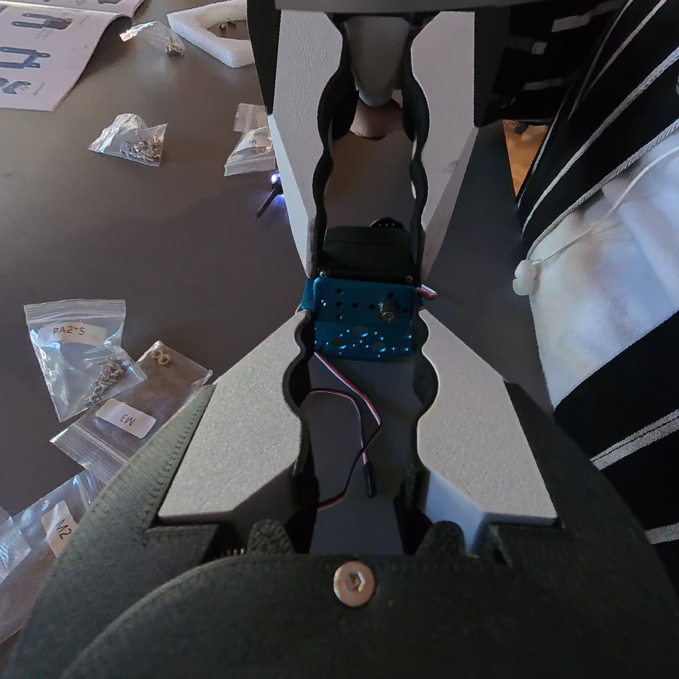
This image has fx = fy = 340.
Operator: So how far away from us is pixel <90, 268> in this picture?
Robot: It's 22.2 cm away.
Operator: At what distance from the camera does pixel <361, 510> appear?
Robot: 15.1 cm, roughly.
Operator: I need to know if pixel <537, 462> is closer than 5 cm to the camera.
Robot: nope
Operator: What's the distance from my viewpoint to pixel <499, 129>?
Robot: It's about 31.9 cm away.
